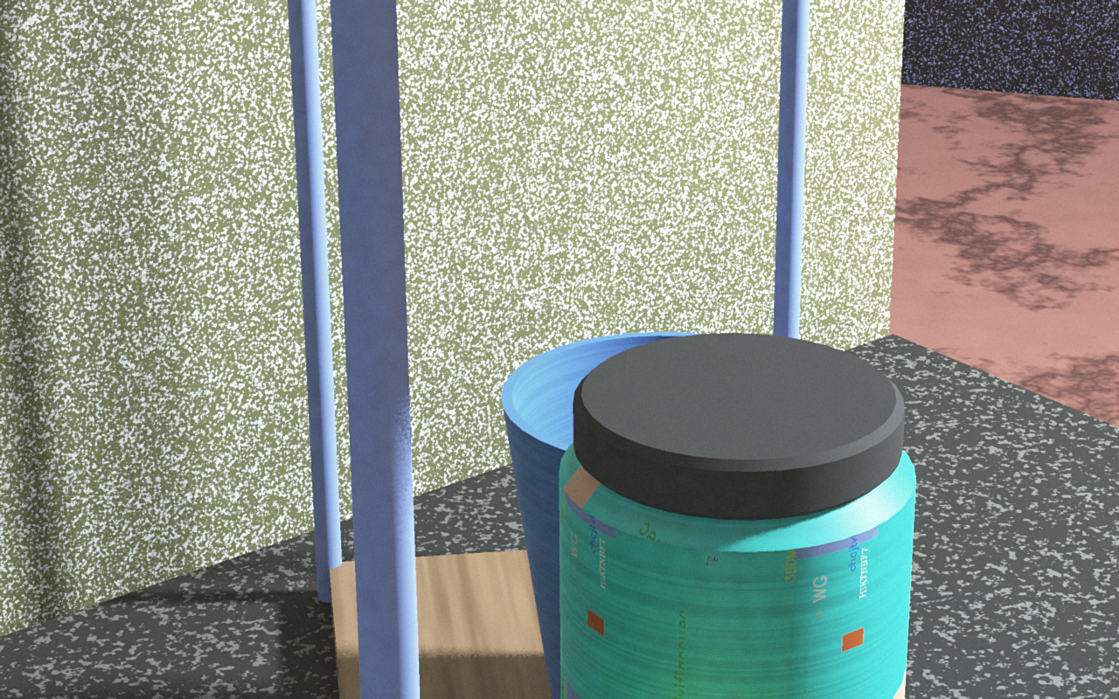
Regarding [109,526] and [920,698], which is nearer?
[920,698]

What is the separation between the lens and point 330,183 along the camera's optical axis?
851 millimetres

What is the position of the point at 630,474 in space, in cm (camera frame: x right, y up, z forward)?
(1.6, -2.8, 56.2)

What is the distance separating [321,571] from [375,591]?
480mm

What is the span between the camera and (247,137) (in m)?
0.82

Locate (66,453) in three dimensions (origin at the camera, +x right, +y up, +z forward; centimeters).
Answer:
(-16.1, -3.4, 81.8)

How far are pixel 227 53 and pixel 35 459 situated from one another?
0.14 m

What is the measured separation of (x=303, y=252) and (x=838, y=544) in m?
0.27

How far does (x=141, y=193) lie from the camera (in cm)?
80.6

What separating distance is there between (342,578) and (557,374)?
130 millimetres

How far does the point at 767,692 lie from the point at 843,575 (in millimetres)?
32

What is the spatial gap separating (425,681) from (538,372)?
10.5 centimetres

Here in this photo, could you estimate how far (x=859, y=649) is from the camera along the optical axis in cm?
57.5

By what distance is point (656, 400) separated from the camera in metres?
0.58

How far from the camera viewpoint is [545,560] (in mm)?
694

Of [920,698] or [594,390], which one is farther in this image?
[920,698]

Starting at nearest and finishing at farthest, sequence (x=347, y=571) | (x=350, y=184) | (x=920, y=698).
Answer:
(x=350, y=184), (x=920, y=698), (x=347, y=571)

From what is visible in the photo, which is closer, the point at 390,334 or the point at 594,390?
the point at 390,334

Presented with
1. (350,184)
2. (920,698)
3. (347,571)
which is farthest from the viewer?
(347,571)

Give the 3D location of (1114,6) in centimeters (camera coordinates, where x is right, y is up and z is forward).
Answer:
(75.5, 46.7, 340.9)

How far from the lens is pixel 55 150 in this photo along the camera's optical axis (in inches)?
30.76

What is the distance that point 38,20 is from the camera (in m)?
0.76

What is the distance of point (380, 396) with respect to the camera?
335mm
